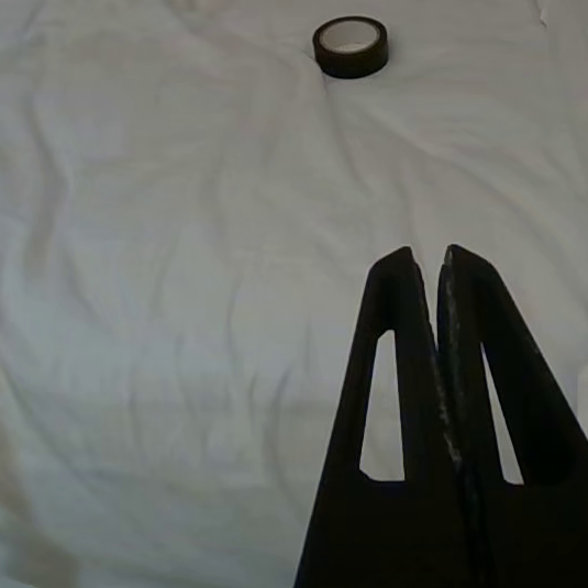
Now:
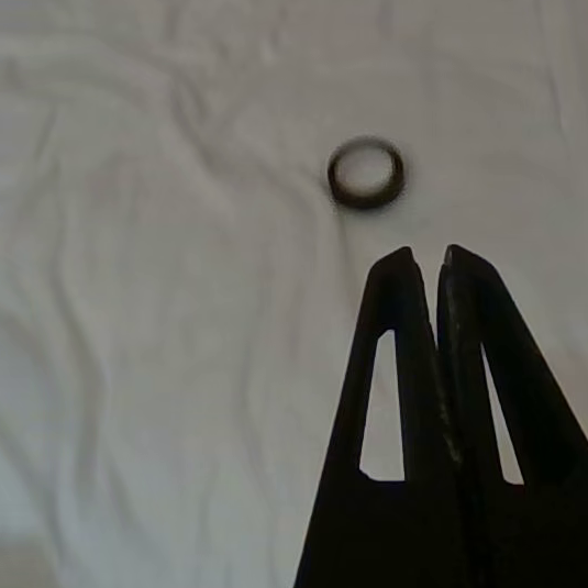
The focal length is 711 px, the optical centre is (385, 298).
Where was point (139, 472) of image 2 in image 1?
[94, 255]
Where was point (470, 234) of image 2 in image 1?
[452, 88]
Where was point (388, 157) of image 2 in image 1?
[374, 28]
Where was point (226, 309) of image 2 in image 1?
[202, 133]
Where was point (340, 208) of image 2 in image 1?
[324, 71]
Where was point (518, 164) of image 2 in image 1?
[499, 45]
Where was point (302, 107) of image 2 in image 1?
[290, 6]
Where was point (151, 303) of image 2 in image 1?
[124, 128]
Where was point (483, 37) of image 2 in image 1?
out of view
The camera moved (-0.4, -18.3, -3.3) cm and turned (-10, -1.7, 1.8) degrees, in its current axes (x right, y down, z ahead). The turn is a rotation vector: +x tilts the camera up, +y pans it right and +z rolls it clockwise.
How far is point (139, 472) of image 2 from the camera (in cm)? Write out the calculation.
In image 1: (94, 255)
Lens distortion: small
Without the rotation = (94, 255) rotated by (10, 1.7, -1.8) degrees = (108, 138)
Shift in y = 138 - 472 = -334 px
Pixels from centre = 138 - 298 = -160 px
Depth = (focal length * move down - pixels from centre * move ahead) / shift = (711 * (-18.3) - (-160) * (-3.3)) / (-334) = (-13011.3 - 528) / (-334) = -13539.3 / (-334) = 40.5 cm
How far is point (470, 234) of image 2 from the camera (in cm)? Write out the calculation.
In image 1: (452, 88)
Lens distortion: small
Without the rotation = (452, 88) rotated by (10, 1.7, -1.8) degrees = (470, -59)
Shift in y = -59 - 234 = -293 px
Pixels from centre = -59 - 298 = -357 px
Depth = (focal length * move down - pixels from centre * move ahead) / shift = (711 * (-18.3) - (-357) * (-3.3)) / (-293) = (-13011.3 - 1178.1) / (-293) = -14189.4 / (-293) = 48.4 cm
